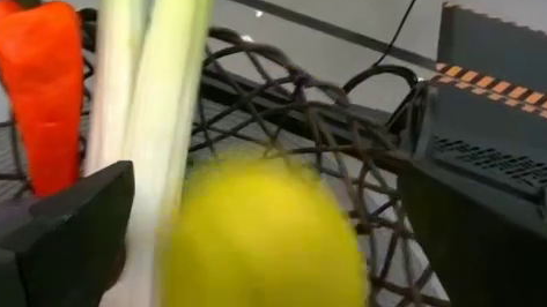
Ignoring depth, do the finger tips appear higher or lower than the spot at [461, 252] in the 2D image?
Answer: In the 2D image, the finger tips appear higher than the spot at [461, 252].
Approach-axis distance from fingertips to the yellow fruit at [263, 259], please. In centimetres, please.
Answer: Around 1.3 centimetres to go.
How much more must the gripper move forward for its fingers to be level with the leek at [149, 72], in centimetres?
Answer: 5.4 centimetres ahead.
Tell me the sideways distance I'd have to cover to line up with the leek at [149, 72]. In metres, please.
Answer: Probably 0.043 metres to the left.
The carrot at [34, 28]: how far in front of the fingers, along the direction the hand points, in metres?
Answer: I'd say 0.057 metres.
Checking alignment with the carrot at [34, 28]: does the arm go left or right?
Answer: That's left.
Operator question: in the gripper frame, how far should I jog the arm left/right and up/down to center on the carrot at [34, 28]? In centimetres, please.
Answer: Move the gripper 9.0 centimetres to the left and 3.4 centimetres up.
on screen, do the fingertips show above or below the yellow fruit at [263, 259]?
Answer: In the shot, the fingertips are above the yellow fruit at [263, 259].
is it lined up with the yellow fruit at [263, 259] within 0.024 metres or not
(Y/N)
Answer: N
